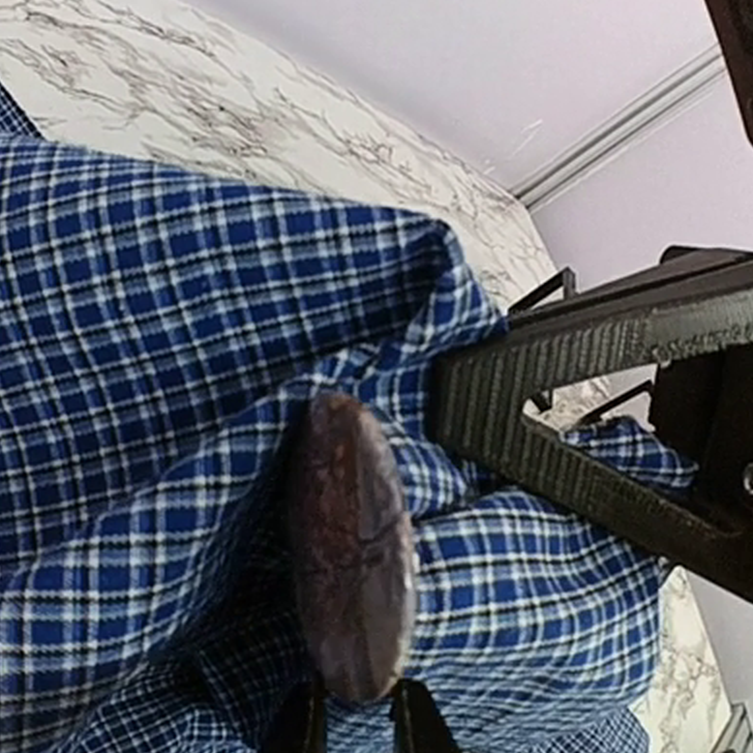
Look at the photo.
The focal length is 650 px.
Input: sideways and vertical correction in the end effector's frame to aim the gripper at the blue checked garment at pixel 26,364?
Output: Left: 57 millimeters, up: 45 millimeters
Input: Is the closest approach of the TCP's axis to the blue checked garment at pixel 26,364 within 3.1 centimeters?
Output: No
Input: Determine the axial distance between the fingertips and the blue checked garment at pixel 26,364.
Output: 30 millimeters
